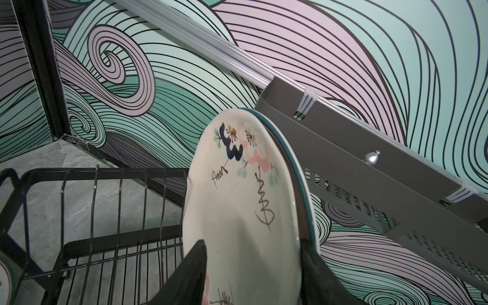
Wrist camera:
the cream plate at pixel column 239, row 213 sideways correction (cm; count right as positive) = -0.7
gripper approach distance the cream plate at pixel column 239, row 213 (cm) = 3.9
